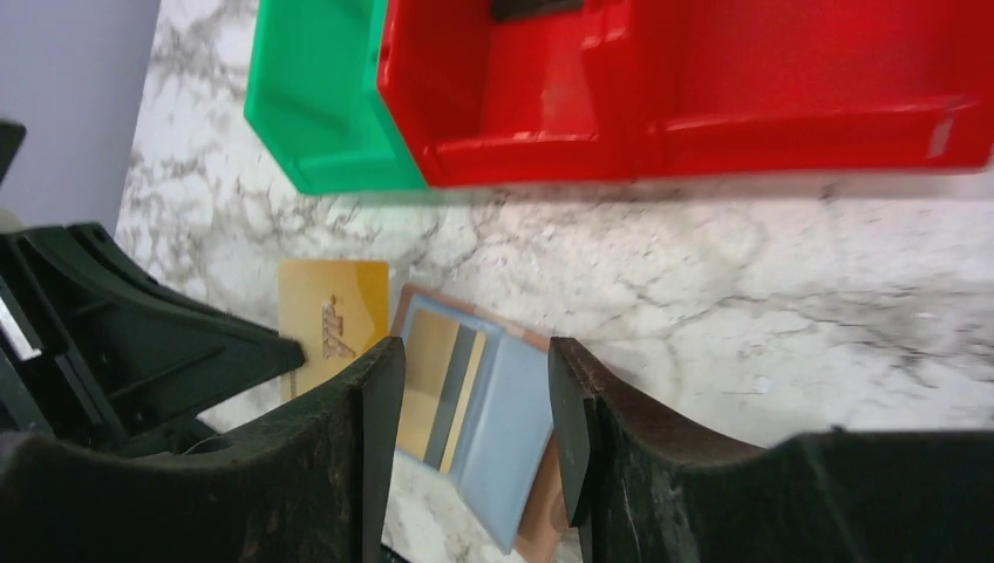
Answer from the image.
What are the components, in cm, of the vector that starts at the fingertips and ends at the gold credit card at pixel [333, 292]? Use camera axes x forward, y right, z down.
(10.3, -7.6, -1.4)
